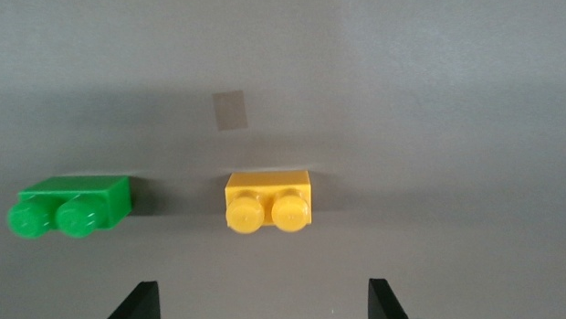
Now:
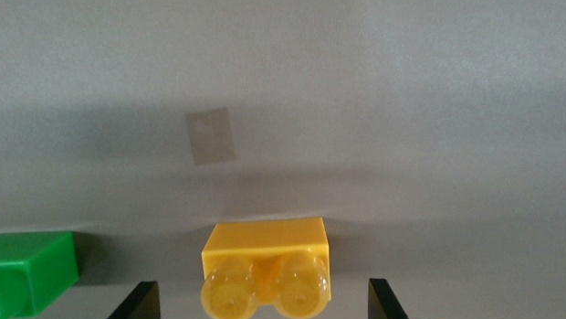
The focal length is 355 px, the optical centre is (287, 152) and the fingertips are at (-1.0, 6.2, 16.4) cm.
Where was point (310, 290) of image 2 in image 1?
[297, 212]
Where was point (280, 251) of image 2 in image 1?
[277, 188]
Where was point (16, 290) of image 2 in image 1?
[101, 208]
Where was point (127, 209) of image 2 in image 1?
[169, 161]
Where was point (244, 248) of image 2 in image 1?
[253, 186]
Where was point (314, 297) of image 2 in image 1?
[299, 217]
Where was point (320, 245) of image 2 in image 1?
[305, 185]
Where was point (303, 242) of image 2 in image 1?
[293, 184]
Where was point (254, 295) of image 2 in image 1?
[260, 215]
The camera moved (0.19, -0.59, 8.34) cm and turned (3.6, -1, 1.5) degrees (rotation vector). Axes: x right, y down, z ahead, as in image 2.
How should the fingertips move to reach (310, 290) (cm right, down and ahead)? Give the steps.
In image 1: (297, 212)
Lens distortion: small
With the camera's turn undone = (297, 212) rotated by (-3.6, 1, -1.5) degrees = (305, 235)
Disparity in y = 235 - 290 = -55 px
Pixels from centre = 235 - 152 = 83 px
Depth = (focal length · move down - pixels from centre · move ahead) / disparity = (355 · (-0.59) - 83 · 8.34) / (-55) = (-209.45 - 692.22) / (-55) = -901.67 / (-55) = 16.4 cm
Right of the camera = (x - centre x) · depth / focal length = (310 - 287) · 16.4 / 355 = 1.1 cm
Down from the camera = (y - centre y) · depth / focal length = (290 - 152) · 16.4 / 355 = 6.4 cm
Offset = (right, down, depth) - fingertips = (1.1, 6.4, 16.4) - (-1.0, 6.2, 16.4) = (2.1, 0.2, 0.0) cm
Between the fingers? maybe
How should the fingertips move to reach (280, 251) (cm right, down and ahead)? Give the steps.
In image 1: (277, 188)
Lens distortion: small
With the camera's turn undone = (277, 188) rotated by (-3.6, 1, -1.5) degrees = (284, 211)
Disparity in y = 211 - 251 = -40 px
Pixels from centre = 211 - 152 = 59 px
Depth = (focal length · move down - pixels from centre · move ahead) / disparity = (355 · (-0.59) - 59 · 8.34) / (-40) = (-209.45 - 492.06) / (-40) = -701.51 / (-40) = 17.5 cm
Right of the camera = (x - centre x) · depth / focal length = (280 - 287) · 17.5 / 355 = -0.3 cm
Down from the camera = (y - centre y) · depth / focal length = (251 - 152) · 17.5 / 355 = 4.9 cm
Offset = (right, down, depth) - fingertips = (-0.3, 4.9, 17.5) - (-1.0, 6.2, 16.4) = (0.7, -1.3, 1.1) cm
Between the fingers? maybe
